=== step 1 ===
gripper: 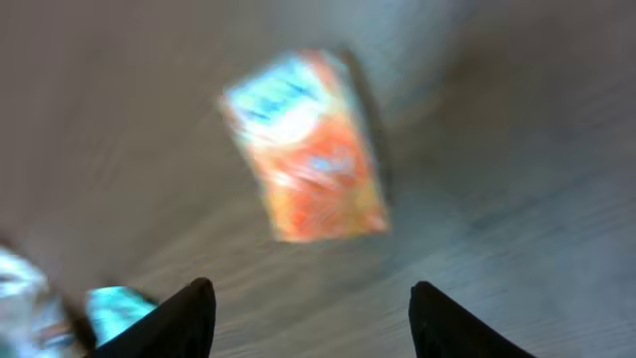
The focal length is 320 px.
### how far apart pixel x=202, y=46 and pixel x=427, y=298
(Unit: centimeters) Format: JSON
{"answer_cm": 14.6}

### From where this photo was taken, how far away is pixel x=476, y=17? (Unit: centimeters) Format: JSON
{"answer_cm": 11.9}

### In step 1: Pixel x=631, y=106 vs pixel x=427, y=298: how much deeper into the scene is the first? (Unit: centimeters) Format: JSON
{"answer_cm": 3.5}

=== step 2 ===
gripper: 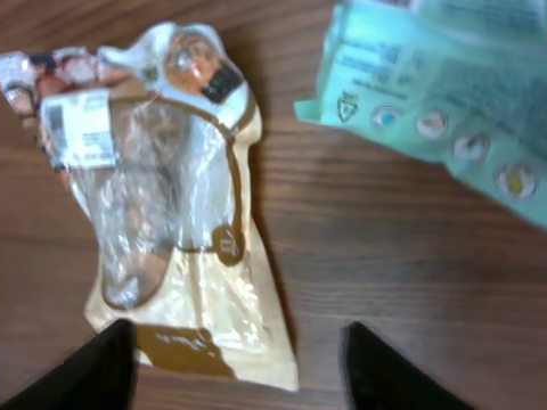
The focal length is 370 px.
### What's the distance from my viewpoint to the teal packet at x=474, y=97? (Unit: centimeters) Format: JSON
{"answer_cm": 13.4}

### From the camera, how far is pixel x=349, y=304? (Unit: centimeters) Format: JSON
{"answer_cm": 21.0}

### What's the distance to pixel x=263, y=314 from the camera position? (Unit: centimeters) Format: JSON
{"answer_cm": 21.0}

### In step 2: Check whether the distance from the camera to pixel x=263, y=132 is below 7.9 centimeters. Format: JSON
{"answer": false}

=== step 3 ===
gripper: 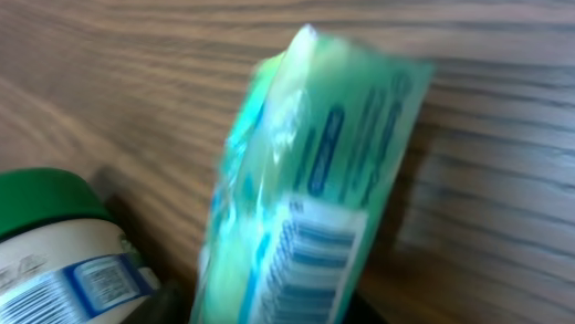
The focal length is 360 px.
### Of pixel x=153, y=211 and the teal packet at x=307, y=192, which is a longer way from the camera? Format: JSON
{"answer": "pixel x=153, y=211"}

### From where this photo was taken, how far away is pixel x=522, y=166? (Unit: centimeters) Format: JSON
{"answer_cm": 9.2}

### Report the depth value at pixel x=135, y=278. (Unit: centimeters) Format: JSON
{"answer_cm": 10.1}

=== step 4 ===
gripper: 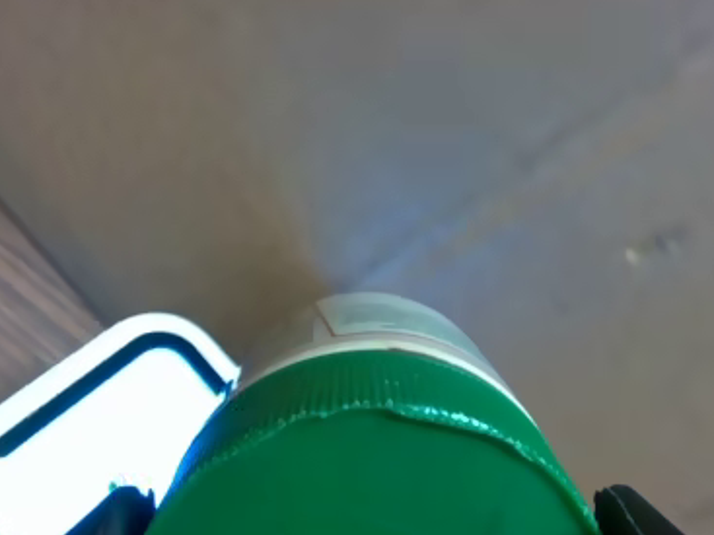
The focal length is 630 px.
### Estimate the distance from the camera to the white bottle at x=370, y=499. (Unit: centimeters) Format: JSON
{"answer_cm": 7.5}

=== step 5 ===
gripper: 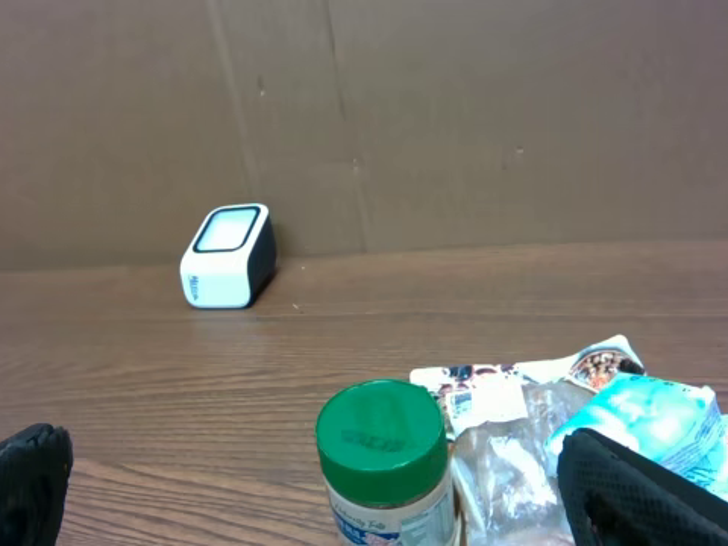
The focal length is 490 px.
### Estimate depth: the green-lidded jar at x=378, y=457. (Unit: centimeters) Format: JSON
{"answer_cm": 22.8}

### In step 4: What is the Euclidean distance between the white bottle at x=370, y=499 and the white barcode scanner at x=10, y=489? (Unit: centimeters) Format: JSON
{"answer_cm": 15.9}

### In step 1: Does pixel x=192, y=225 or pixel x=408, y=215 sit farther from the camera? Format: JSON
{"answer": "pixel x=192, y=225"}

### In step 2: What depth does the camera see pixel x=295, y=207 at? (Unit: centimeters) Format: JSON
{"answer_cm": 20.2}

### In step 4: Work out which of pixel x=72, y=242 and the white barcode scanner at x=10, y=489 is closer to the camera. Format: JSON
{"answer": "white barcode scanner at x=10, y=489"}

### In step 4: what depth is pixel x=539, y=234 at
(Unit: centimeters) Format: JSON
{"answer_cm": 21.4}

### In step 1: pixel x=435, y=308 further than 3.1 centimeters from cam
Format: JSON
{"answer": true}

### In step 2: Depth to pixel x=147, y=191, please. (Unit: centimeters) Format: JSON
{"answer_cm": 20.1}

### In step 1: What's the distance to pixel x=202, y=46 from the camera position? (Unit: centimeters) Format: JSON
{"answer_cm": 15.6}

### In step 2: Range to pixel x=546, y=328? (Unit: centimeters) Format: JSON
{"answer_cm": 18.2}

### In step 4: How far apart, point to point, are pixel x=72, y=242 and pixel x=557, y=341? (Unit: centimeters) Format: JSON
{"answer_cm": 23.6}

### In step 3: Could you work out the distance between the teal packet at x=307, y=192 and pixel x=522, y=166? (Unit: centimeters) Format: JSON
{"answer_cm": 5.9}

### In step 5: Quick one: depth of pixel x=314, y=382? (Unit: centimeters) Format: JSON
{"answer_cm": 42.3}

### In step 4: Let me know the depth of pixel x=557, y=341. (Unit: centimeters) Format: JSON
{"answer_cm": 22.8}

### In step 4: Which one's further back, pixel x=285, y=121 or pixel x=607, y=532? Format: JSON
{"answer": "pixel x=285, y=121"}

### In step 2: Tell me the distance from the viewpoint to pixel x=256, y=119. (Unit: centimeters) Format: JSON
{"answer_cm": 18.1}

